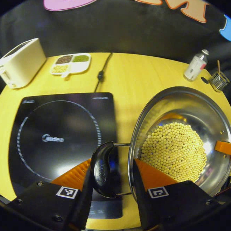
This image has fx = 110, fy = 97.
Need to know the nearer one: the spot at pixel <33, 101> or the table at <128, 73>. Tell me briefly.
Closer: the spot at pixel <33, 101>
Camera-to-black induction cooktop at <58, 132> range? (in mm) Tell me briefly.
Close to 202 millimeters.
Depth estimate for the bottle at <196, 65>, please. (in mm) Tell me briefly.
Somewhere near 307 millimeters.
